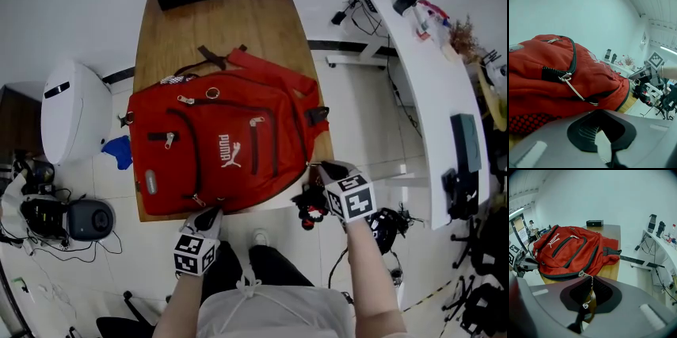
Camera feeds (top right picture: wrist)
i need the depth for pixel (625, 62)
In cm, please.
The depth of pixel (625, 62) is 101.6 centimetres.
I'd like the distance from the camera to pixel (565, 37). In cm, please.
Along the camera's viewing axis, pixel (565, 37) is 15.8 centimetres out.
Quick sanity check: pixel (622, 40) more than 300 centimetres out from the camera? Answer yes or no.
no
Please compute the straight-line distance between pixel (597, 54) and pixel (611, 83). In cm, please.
The straight-line distance between pixel (597, 54) and pixel (611, 83) is 104.8 centimetres.
